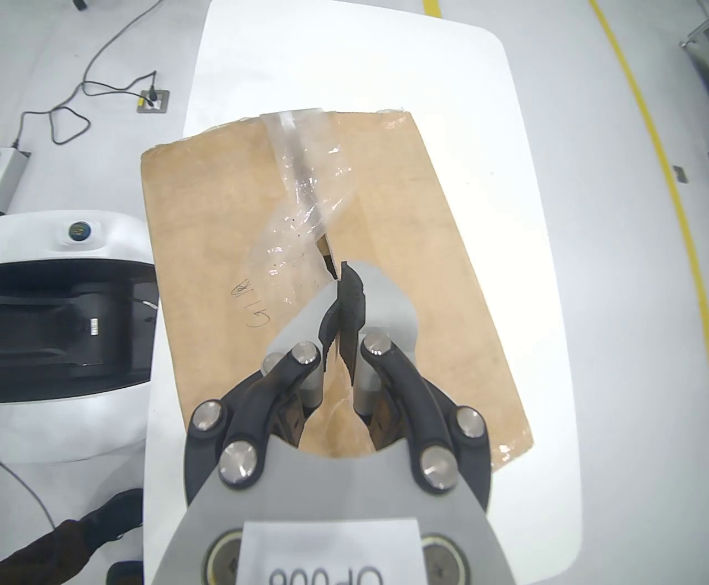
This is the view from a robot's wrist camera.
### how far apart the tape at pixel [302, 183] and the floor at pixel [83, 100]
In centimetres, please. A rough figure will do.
144 centimetres

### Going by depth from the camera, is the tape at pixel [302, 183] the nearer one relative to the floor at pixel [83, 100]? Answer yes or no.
yes

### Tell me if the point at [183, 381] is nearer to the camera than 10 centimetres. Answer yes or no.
no

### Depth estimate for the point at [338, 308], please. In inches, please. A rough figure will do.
4 inches

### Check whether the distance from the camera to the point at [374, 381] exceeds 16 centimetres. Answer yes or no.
no

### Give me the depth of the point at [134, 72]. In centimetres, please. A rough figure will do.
103 centimetres

